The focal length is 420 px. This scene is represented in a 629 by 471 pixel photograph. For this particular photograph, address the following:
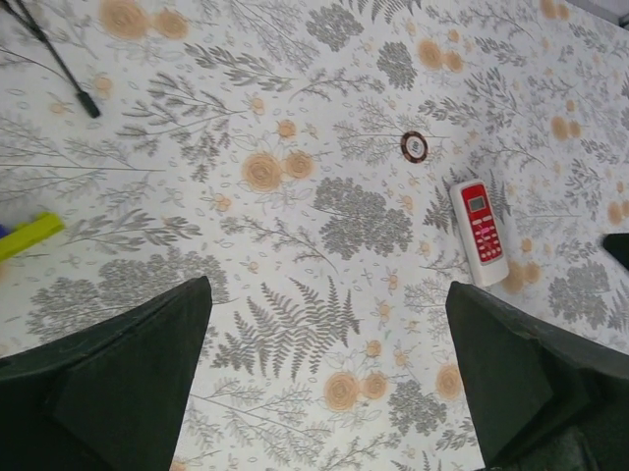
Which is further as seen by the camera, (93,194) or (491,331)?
(93,194)

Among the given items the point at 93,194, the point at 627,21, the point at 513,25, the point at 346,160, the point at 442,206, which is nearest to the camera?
the point at 93,194

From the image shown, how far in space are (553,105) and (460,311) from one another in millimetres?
642

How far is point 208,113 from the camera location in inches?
16.03

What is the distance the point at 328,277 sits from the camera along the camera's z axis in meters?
0.441

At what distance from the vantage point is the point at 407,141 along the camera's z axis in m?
0.504

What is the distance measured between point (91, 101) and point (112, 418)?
334 mm

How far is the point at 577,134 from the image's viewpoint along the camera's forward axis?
65.7cm

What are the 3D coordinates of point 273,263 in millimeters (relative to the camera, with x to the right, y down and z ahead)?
(-39, 28, 418)

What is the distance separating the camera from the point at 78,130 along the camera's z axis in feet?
1.180

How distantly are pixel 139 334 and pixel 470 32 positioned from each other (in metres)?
0.621

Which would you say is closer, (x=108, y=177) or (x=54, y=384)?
(x=54, y=384)

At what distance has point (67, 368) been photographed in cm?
7.9

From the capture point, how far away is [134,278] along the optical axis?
14.34 inches

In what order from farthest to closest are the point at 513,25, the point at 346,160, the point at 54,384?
the point at 513,25, the point at 346,160, the point at 54,384

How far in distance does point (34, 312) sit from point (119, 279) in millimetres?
63

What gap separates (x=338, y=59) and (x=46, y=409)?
472 millimetres

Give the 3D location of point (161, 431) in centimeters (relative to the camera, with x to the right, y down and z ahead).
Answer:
(-4.2, 5.4, 11.7)

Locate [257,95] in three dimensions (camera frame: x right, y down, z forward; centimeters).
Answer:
(-5.6, -14.1, 43.1)

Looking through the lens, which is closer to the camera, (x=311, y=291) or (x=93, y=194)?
(x=93, y=194)

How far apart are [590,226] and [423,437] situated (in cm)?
43.6

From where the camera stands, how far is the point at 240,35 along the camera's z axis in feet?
1.412

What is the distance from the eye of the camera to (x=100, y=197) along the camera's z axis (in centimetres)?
36.1
